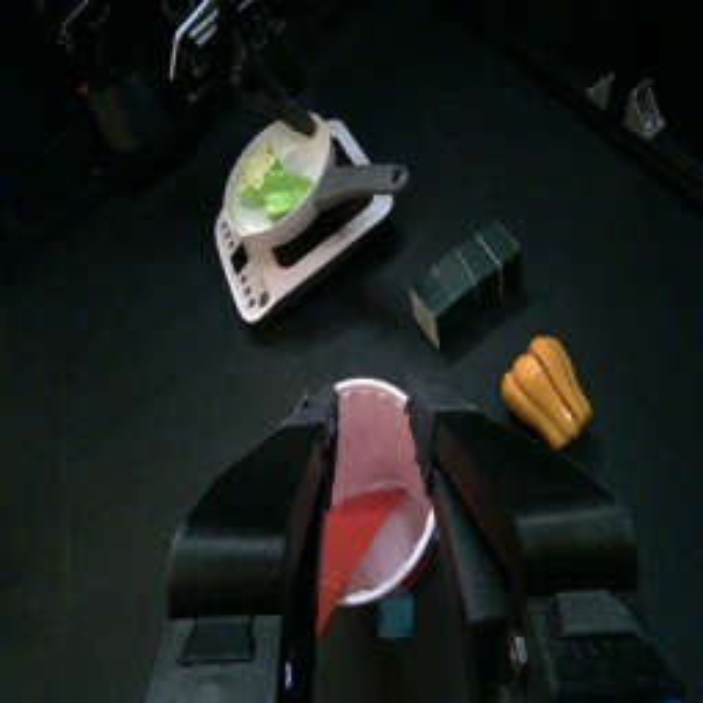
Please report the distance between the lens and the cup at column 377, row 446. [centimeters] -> 30.1 cm.
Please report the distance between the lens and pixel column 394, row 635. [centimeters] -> 29.7 cm.
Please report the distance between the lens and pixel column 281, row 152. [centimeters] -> 43.4 cm.
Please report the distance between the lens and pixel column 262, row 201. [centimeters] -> 42.0 cm.
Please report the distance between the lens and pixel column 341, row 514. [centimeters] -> 31.8 cm.
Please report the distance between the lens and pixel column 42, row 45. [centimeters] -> 62.1 cm.
